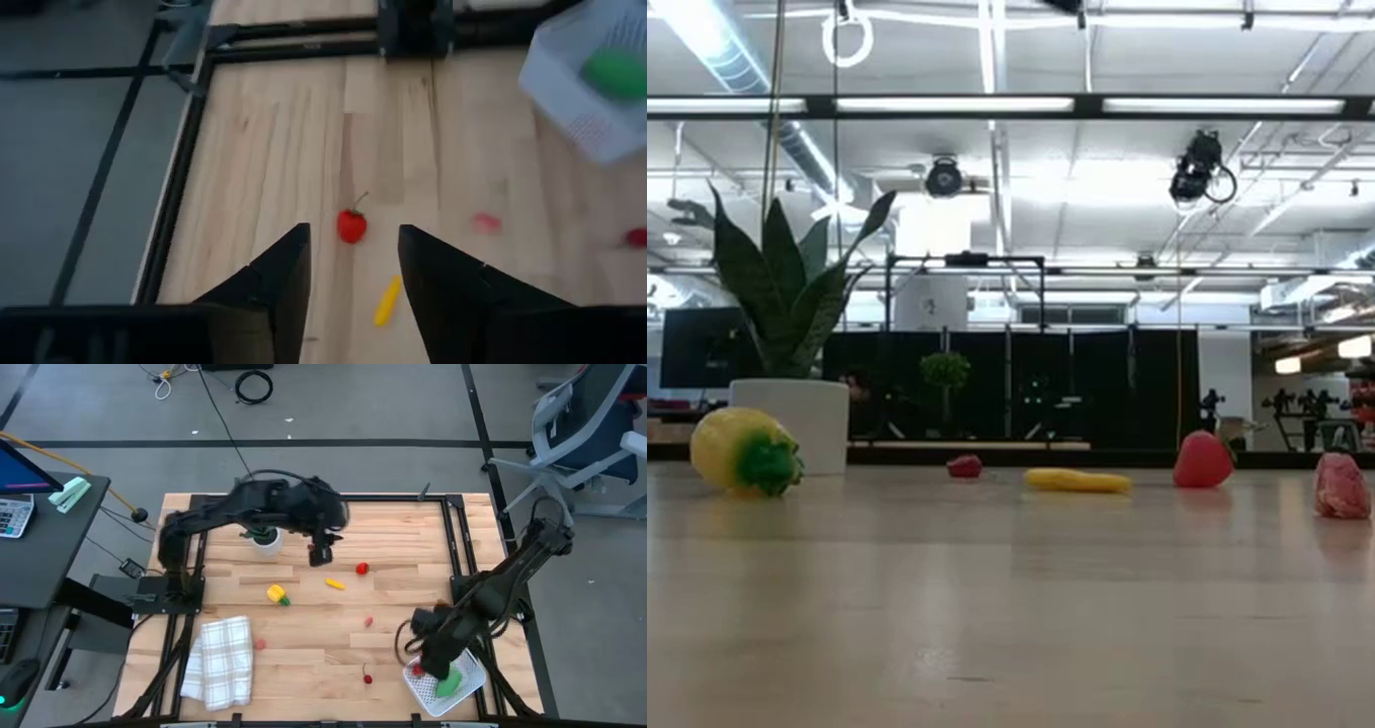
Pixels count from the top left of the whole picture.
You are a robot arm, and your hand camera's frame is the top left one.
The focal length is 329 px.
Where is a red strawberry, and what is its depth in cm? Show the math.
Location: (352, 226)
Edge pixels: (338, 217), (365, 218)
Size in pixels = √((365 - 338)² + (218 - 217)²) = 27 px
True size ≈ 3.6 cm
Depth = focal length · true size / size in pixels = 329 · 3.6 / 27 = 43.9 cm
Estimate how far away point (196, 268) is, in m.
0.471
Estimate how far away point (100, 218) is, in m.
1.609
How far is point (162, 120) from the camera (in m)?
1.793
